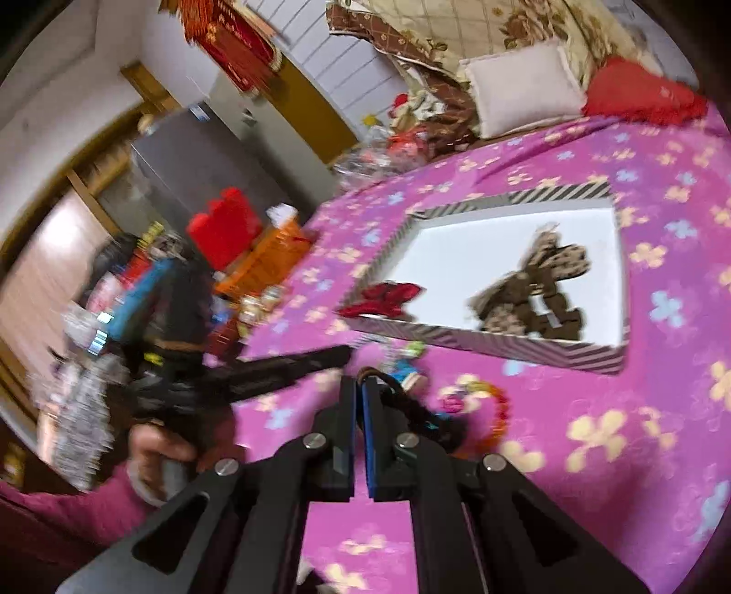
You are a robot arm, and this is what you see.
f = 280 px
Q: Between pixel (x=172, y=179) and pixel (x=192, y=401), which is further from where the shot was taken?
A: Out of pixel (x=192, y=401) and pixel (x=172, y=179), the one further from the camera is pixel (x=172, y=179).
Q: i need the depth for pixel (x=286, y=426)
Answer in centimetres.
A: Pixel (x=286, y=426) sits 32.2cm from the camera.
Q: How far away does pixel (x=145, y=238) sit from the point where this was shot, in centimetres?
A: Pixel (x=145, y=238) is at a depth of 113.3cm.
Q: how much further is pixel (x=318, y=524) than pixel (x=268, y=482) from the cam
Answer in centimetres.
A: Pixel (x=318, y=524) is farther from the camera than pixel (x=268, y=482) by 13.4cm.
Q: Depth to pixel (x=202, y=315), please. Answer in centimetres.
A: The range from the camera to pixel (x=202, y=315) is 17.2cm.
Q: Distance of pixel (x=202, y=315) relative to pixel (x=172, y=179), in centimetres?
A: Measured point to point, pixel (x=172, y=179) and pixel (x=202, y=315) are 142.8cm apart.
